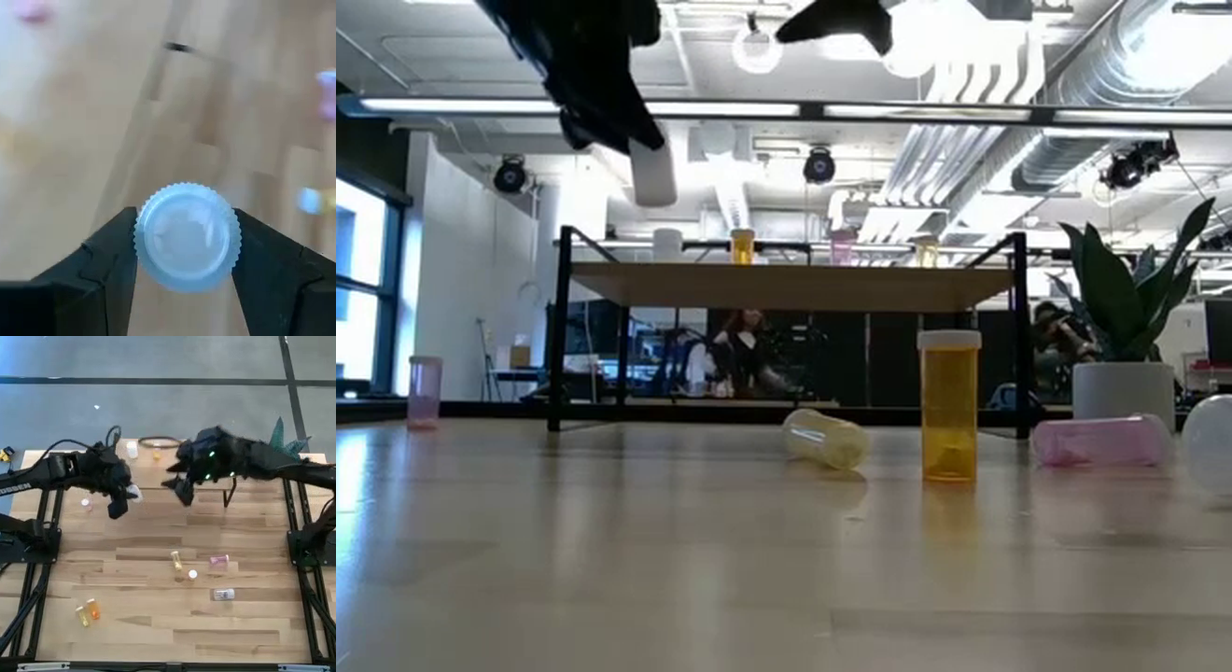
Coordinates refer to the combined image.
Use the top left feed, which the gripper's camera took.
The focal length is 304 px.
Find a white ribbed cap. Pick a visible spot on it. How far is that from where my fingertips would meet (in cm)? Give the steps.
Where the fingertips would meet: at (187, 223), depth: about 11.0 cm
White ribbed cap: at (187, 236), depth: about 8.4 cm
Ahead = object depth - fingertip depth = 8.4 - 11.0 = -2.6 cm
Right of the fingertips: about -0.2 cm
Down from the fingertips: about -0.1 cm
Straight-line distance = sqrt(ahead^2 + right^2 + down^2) = sqrt((-2.6)^2 + (-0.2)^2 + (-0.1)^2) = 2.6 cm
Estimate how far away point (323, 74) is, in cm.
42.2
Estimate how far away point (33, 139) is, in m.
0.208
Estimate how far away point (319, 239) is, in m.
0.337
